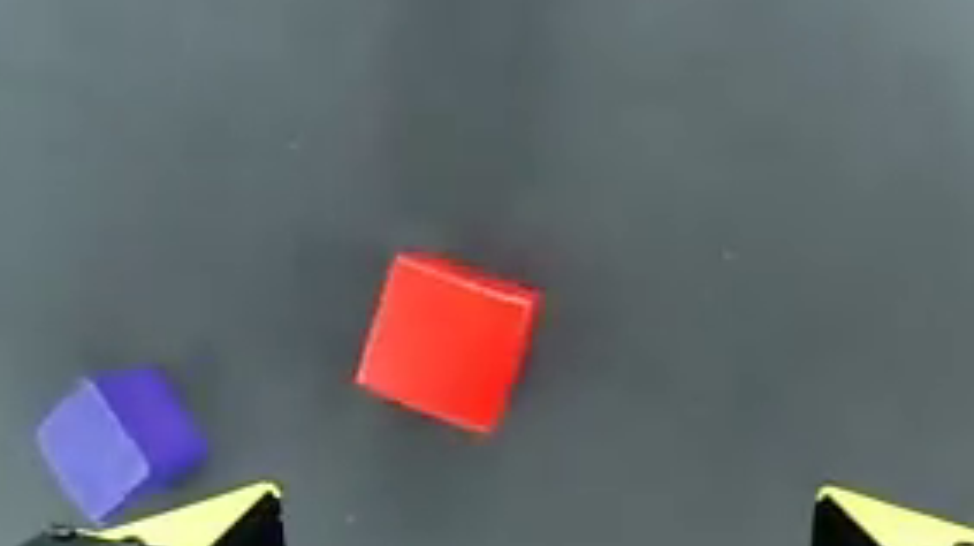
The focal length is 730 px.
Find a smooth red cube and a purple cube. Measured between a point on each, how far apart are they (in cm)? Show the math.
Smooth red cube: pixel (447, 347), depth ≈ 14.7 cm
Purple cube: pixel (122, 440), depth ≈ 15.1 cm
Difference across the image ≈ 8.7 cm
Depth difference = 15.1 − 14.7 = 0.4 cm
Distance = √(difference across the image² + depth difference²) = √(8.7² + 0.4²) = 8.7 cm
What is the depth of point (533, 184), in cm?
17.7
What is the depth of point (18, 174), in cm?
18.8
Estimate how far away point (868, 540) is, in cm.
8.4
